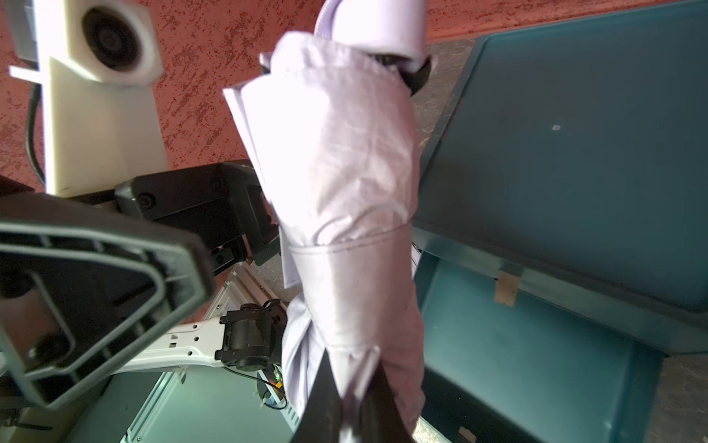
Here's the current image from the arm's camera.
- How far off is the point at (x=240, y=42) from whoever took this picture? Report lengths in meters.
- 0.556 meters.
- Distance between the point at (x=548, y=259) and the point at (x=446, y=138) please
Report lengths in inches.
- 4.7 inches.
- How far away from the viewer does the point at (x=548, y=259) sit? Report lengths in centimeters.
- 15.0 centimeters.
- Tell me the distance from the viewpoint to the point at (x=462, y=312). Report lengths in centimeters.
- 30.0 centimeters.
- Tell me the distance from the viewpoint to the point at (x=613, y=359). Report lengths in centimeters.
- 22.7 centimeters.
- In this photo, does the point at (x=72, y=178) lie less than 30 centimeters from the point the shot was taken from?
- Yes.
